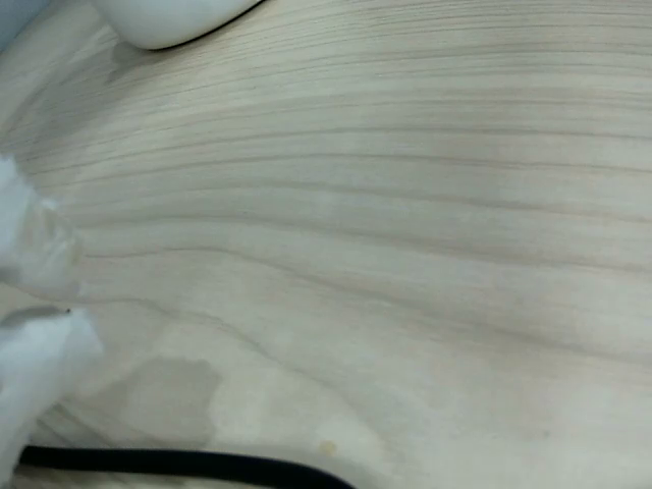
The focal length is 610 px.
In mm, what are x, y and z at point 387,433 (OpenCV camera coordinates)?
(4, 22, 75)

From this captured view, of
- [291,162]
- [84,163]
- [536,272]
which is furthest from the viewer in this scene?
[84,163]

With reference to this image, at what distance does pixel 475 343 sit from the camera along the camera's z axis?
0.256 feet

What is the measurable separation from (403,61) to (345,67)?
0.047 ft

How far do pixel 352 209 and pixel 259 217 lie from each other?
0.062 ft

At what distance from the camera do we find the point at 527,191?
9.0 centimetres

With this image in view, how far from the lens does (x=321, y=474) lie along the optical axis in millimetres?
74

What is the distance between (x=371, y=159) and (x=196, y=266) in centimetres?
3.7

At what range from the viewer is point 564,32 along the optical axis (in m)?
0.110

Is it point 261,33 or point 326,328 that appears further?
point 261,33

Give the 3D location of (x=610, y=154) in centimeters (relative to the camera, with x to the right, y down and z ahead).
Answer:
(4.1, -1.7, 8.7)

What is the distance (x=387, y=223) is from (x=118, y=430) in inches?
2.25

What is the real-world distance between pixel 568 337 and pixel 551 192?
0.025 m

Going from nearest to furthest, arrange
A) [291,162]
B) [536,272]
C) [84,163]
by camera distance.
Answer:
1. [536,272]
2. [291,162]
3. [84,163]

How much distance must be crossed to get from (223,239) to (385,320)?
0.129ft

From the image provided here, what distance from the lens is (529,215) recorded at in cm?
8.7

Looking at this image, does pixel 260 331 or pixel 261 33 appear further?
pixel 261 33

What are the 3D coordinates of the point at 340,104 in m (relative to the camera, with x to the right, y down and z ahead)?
(-0.003, -0.032, 0.121)

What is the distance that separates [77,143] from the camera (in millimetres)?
167

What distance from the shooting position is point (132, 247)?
4.74 inches

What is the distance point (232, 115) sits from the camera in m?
0.136

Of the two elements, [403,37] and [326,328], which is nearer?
[326,328]

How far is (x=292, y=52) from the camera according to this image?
5.66 inches
